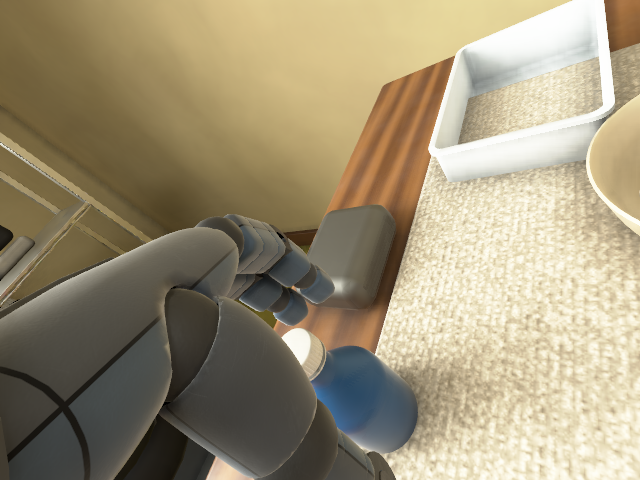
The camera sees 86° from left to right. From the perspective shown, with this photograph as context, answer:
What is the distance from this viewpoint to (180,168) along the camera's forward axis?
1.634 metres

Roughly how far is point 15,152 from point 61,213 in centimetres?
36.8

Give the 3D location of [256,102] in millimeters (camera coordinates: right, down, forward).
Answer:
(-208, -451, 1122)

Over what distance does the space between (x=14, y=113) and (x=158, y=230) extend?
94.6 centimetres

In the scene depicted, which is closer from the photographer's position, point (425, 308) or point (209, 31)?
point (425, 308)

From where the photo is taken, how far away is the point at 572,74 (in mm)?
369

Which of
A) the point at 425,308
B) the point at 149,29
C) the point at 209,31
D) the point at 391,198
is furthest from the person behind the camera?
the point at 149,29

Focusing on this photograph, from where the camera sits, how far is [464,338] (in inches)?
10.35

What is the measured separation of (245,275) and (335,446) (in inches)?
3.15

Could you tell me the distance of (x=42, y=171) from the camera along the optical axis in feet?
3.631

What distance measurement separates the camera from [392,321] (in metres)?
0.309

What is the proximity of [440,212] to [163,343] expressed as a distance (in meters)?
0.336

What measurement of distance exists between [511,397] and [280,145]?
1.152 meters

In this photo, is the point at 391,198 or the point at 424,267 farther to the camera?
the point at 391,198

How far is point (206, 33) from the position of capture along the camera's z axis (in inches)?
38.44

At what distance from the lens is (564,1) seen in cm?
64.2

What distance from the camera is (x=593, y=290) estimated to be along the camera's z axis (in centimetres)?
23.3

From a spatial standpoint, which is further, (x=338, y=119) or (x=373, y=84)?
(x=338, y=119)

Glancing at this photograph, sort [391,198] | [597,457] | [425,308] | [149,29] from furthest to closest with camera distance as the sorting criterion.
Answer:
[149,29] → [391,198] → [425,308] → [597,457]

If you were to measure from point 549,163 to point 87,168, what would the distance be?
2345 millimetres

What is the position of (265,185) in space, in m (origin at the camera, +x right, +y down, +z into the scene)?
(-0.238, -0.238, 1.495)

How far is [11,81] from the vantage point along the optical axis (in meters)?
1.543

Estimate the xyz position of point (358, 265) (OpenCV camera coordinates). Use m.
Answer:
(0.037, 0.025, 0.331)
